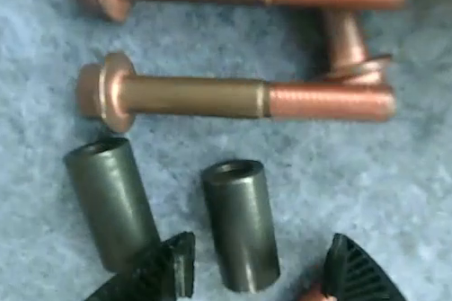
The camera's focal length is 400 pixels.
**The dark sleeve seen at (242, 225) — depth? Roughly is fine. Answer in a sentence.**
The distance from the camera to the dark sleeve seen at (242, 225) is 11 centimetres.

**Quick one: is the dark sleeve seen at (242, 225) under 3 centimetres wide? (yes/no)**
yes

